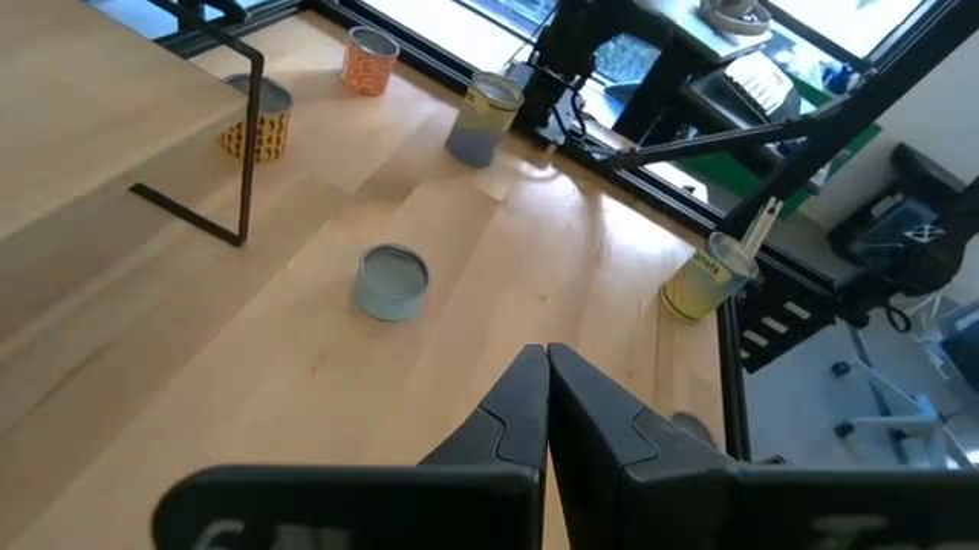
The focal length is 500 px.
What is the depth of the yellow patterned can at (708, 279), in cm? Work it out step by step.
Actual span ~ 11.1 cm
Edges: (674, 314), (740, 248)
Span in the image = sqrt((740 - 674)**2 + (314 - 248)**2) = 93 px
Depth = focal length * actual span / span in the image = 500 * 11.1 / 93 = 59.7 cm
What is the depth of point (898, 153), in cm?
305.6
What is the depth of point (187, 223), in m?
0.420
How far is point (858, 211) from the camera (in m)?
3.376
